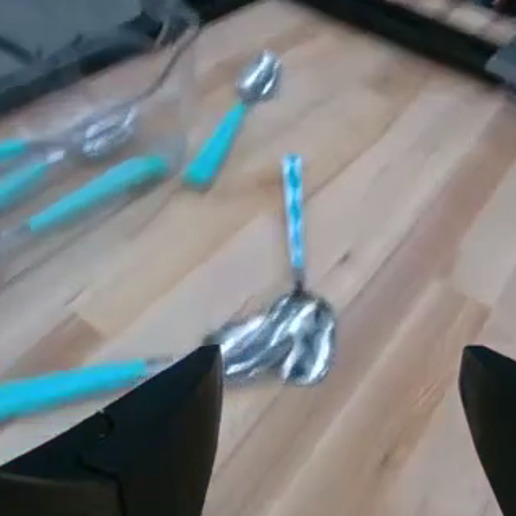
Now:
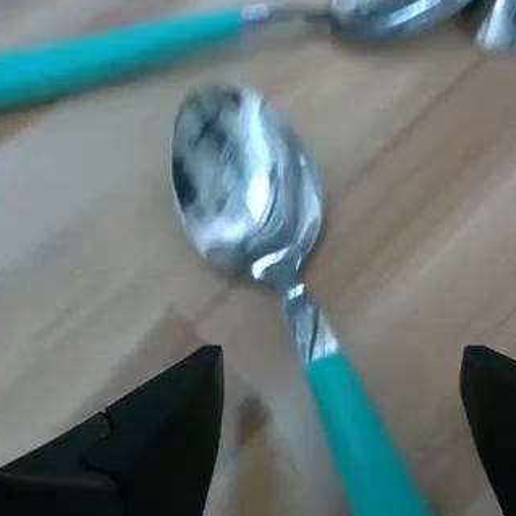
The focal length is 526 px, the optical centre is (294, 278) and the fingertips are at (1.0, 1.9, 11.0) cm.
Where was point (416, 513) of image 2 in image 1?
out of view
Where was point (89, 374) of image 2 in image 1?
out of view
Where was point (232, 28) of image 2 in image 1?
[123, 379]
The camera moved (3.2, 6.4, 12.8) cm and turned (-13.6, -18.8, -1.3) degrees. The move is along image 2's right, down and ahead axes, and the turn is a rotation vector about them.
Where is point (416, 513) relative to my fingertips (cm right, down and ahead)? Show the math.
Same point in image 1: out of view, so can't triangulate
Depth ≈ 10.4 cm
Right of the camera = (x − centre x) × depth / focal length = (416 − 294) × 10.4 / 526 = 2.4 cm
Down from the camera = (y − centre y) × depth / focal length = (513 − 278) × 10.4 / 526 = 4.6 cm
From the fingertips = (right, down, depth) − fingertips = (2.4, 4.6, 10.4) − (1.0, 1.9, 11.0) = (1.4, 2.7, -0.6) cm
Would closing now pinch that exact spot? no
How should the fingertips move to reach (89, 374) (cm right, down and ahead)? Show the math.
Same point in image 1: out of view, so can't triangulate
Depth ≈ 13.6 cm
Right of the camera = (x − centre x) × depth / focal length = (89 − 294) × 13.6 / 526 = -5.3 cm
Down from the camera = (y − centre y) × depth / focal length = (374 − 278) × 13.6 / 526 = 2.5 cm
From the fingertips = (right, down, depth) − fingertips = (-5.3, 2.5, 13.6) − (1.0, 1.9, 11.0) = (-6.3, 0.6, 2.6) cm
Would closing now pinch that exact spot? no
